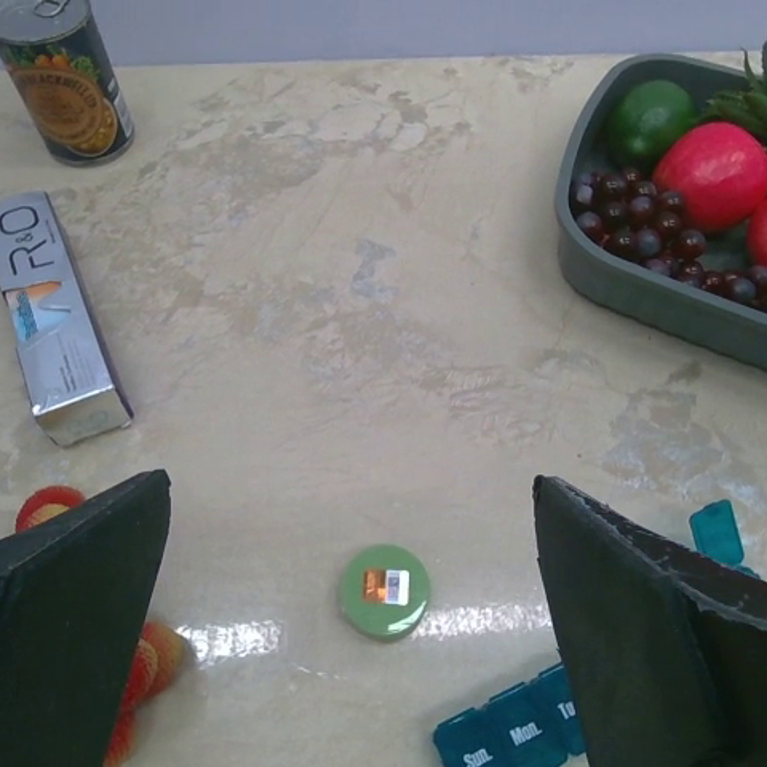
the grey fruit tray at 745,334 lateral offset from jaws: right: 245 millimetres
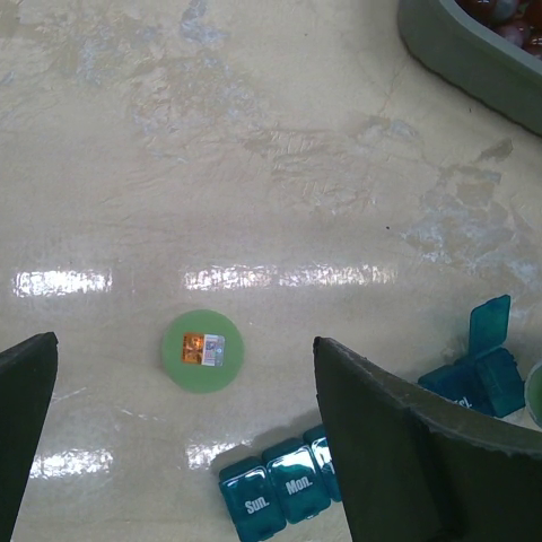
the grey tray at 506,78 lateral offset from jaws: right: 200 millimetres
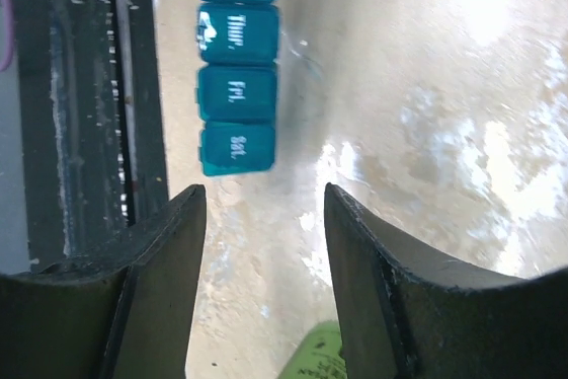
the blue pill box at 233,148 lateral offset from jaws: left: 16 millimetres
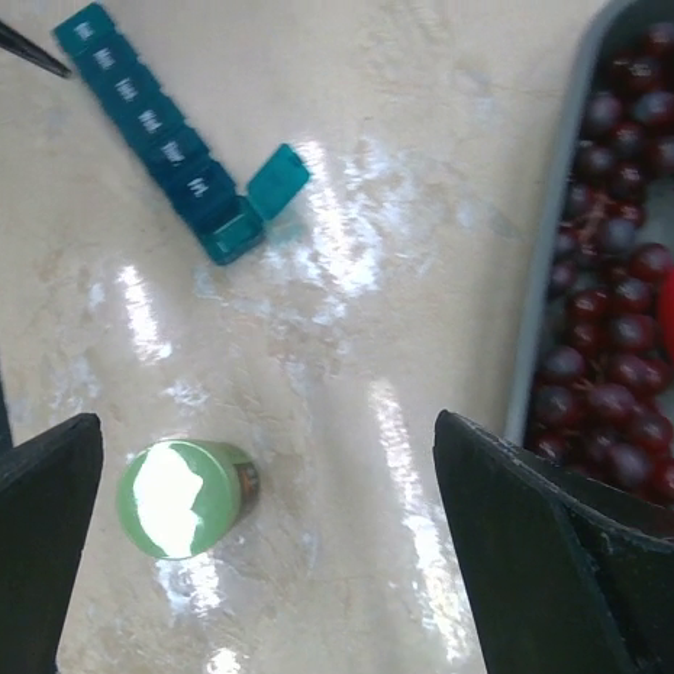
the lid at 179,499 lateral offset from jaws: left: 37 millimetres
